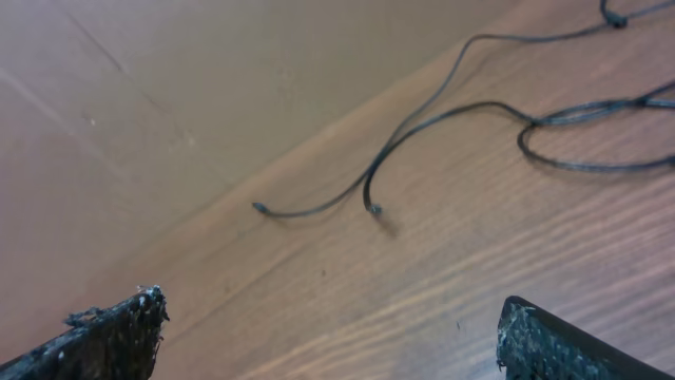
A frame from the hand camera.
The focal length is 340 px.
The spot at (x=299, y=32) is 145 mm above the table.
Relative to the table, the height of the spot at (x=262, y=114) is 76 mm.
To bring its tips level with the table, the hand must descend 156 mm.
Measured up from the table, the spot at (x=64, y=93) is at 268 mm.
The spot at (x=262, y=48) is 157 mm above the table.
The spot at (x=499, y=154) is 0 mm above the table.
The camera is 230 mm above the table.
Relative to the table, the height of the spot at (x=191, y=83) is 177 mm.
